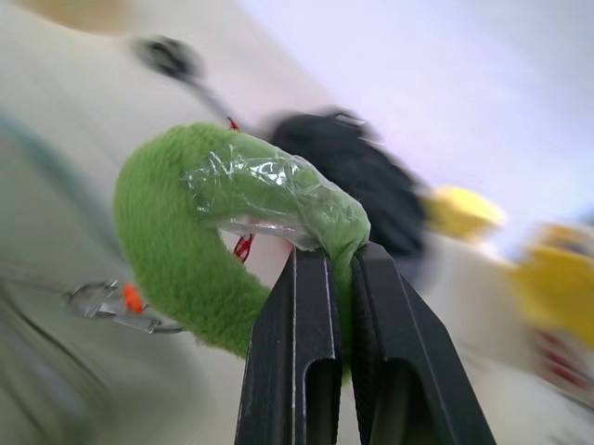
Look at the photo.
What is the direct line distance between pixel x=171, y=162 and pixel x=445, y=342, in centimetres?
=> About 7.8 cm
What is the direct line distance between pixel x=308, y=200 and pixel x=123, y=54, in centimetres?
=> About 43.0 cm
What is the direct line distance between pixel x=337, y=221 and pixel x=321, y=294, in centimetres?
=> About 2.5 cm
